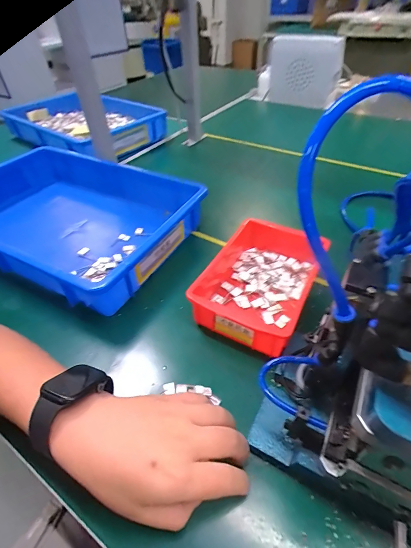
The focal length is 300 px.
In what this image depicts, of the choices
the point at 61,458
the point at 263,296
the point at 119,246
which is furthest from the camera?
the point at 119,246

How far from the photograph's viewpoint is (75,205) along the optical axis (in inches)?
23.48

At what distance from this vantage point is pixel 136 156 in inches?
30.52

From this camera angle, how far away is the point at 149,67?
7.040 ft

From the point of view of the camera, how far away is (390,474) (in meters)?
0.195

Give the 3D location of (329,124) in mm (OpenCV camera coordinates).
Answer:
(70, -84, 167)

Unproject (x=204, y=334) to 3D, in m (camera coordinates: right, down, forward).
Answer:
(-0.002, 0.081, 0.397)

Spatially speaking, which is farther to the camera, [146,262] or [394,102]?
[394,102]

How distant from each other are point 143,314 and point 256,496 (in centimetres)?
24.5

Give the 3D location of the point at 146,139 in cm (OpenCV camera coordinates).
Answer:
(-16.8, -38.1, 84.1)

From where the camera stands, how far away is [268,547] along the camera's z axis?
9.52 inches

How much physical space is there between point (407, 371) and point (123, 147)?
776 millimetres

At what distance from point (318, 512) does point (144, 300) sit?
0.305 m

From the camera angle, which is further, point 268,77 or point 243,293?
point 268,77

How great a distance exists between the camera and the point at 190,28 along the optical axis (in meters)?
0.744

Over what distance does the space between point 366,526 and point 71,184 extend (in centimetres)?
73.1

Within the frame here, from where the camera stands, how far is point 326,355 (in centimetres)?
23.8

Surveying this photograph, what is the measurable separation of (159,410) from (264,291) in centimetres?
23.4

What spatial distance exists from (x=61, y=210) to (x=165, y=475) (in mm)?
508

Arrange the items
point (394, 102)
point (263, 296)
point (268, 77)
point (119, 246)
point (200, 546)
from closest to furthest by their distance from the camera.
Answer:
point (200, 546)
point (263, 296)
point (119, 246)
point (394, 102)
point (268, 77)

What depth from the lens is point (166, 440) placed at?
0.754 feet

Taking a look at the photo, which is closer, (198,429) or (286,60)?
(198,429)

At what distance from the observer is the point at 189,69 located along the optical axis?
0.792 m
